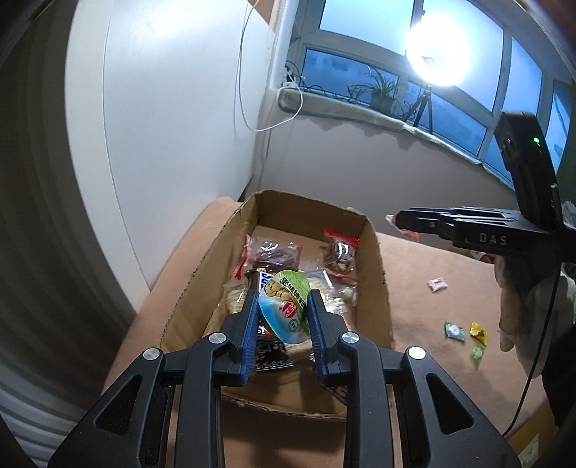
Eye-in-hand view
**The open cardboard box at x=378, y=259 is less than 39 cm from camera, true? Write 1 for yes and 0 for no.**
1

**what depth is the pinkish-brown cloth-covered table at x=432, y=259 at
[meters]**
Depth: 0.359 m.

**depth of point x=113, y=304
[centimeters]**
Close to 17.8 cm.

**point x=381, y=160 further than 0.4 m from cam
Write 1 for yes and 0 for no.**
1

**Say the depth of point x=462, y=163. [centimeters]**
Close to 62.1 cm.

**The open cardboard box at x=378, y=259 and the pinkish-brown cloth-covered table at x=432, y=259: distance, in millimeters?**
Close to 220 mm.

